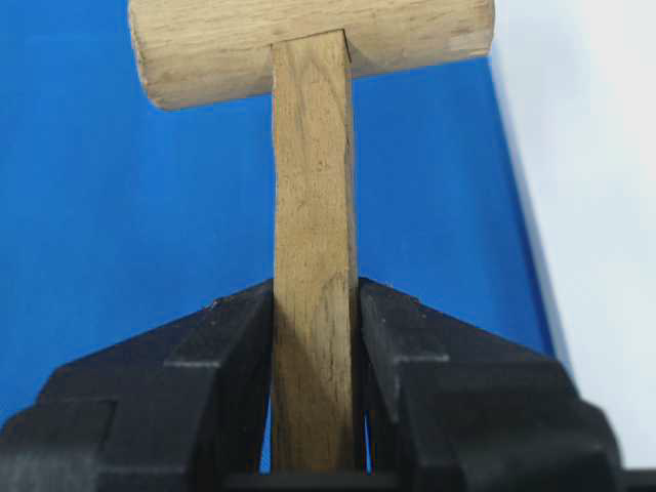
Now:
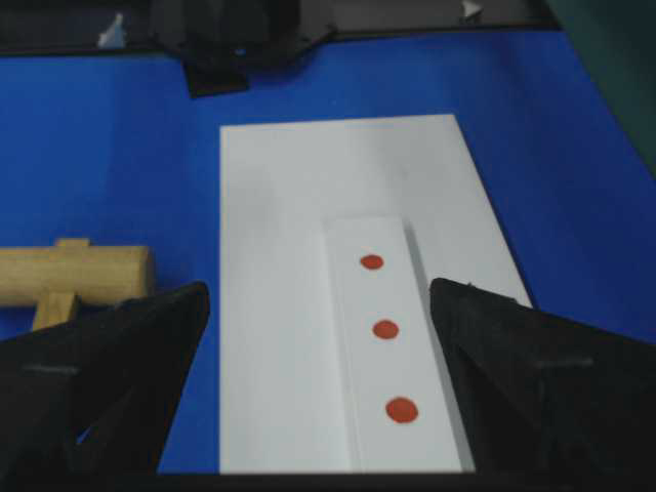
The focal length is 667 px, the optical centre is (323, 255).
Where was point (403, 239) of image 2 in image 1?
out of view
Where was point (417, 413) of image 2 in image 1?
out of view
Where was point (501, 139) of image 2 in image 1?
out of view
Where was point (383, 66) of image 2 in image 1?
out of view
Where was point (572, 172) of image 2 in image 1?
out of view
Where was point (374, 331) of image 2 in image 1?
out of view
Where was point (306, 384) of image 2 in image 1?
out of view
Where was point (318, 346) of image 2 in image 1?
out of view
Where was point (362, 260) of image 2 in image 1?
out of view
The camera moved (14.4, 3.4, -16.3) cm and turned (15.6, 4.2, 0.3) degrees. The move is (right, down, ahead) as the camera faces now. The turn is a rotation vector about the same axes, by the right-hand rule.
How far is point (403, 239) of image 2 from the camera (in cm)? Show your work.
In image 1: out of view, so can't triangulate
Depth ≈ 48.9 cm
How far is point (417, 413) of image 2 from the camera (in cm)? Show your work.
In image 1: out of view, so can't triangulate
Depth ≈ 39.3 cm
